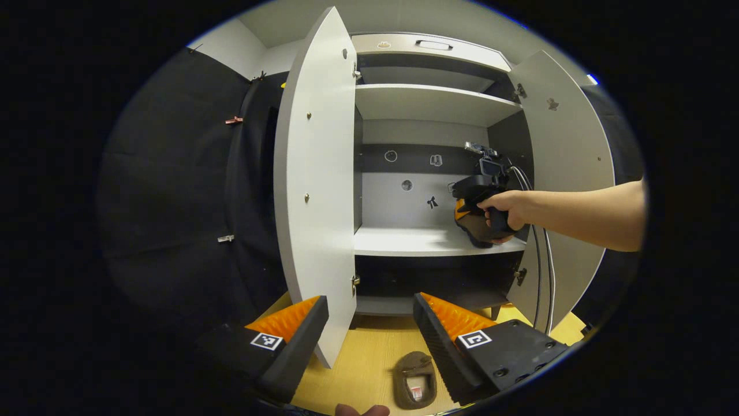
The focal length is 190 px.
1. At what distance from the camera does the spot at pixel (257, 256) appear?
Around 81.8 centimeters.
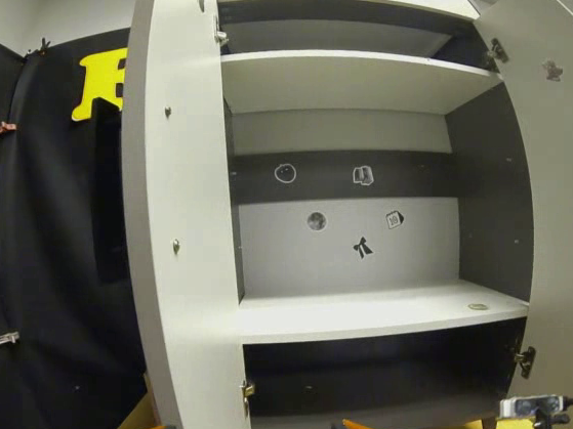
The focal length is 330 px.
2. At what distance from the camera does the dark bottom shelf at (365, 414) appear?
Around 41.7 centimeters.
